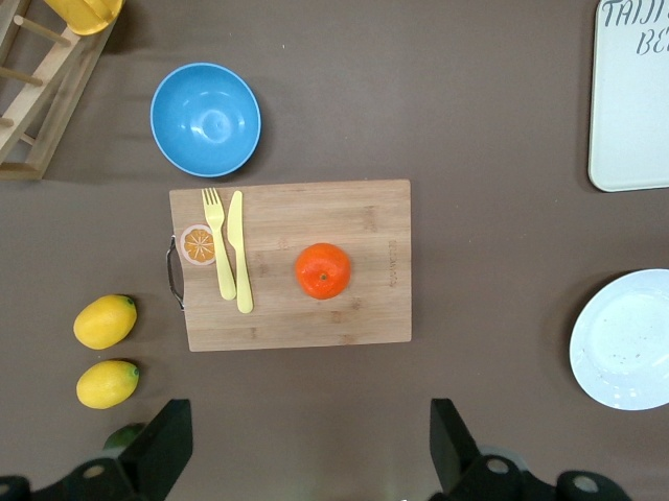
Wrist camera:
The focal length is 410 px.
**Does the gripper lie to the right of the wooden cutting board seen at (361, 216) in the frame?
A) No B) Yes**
A

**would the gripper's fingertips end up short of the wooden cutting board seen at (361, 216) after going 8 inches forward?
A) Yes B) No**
A

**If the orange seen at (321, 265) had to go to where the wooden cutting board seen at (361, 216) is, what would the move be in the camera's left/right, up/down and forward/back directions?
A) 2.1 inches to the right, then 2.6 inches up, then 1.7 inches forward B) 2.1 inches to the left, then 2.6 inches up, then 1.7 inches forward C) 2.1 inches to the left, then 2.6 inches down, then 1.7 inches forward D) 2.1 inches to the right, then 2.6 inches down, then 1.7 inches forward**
A

